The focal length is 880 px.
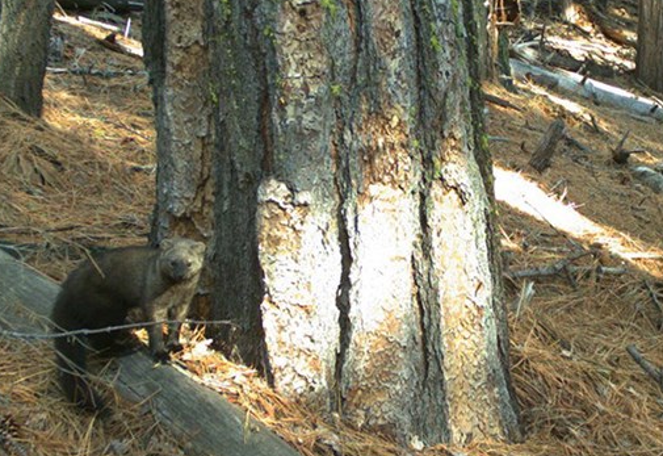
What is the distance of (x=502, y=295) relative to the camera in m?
3.75

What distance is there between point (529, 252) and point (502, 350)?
2388mm

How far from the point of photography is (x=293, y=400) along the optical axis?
3455 mm

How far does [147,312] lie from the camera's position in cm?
389

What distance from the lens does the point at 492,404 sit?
145 inches

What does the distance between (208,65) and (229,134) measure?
33 centimetres

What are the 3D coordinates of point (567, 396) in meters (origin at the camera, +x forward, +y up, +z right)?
(4.10, -0.78, 1.09)

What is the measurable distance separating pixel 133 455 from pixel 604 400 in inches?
86.9

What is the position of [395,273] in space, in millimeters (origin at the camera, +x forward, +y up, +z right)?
(3415, -177, 248)

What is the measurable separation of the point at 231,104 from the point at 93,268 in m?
0.99

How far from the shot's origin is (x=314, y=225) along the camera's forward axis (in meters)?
3.37

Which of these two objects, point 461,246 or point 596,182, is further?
point 596,182

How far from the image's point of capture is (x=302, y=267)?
339cm

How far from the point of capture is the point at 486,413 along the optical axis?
3660 mm

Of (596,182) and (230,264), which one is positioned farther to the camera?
(596,182)

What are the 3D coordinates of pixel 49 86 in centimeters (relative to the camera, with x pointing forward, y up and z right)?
(725, 116, -231)

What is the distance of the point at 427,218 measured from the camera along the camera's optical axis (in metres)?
3.45

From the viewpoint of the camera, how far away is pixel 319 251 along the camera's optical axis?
3.38 m

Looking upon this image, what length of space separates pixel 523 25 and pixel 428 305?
16.0m

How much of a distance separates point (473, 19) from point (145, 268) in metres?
1.73

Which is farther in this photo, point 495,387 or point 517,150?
point 517,150
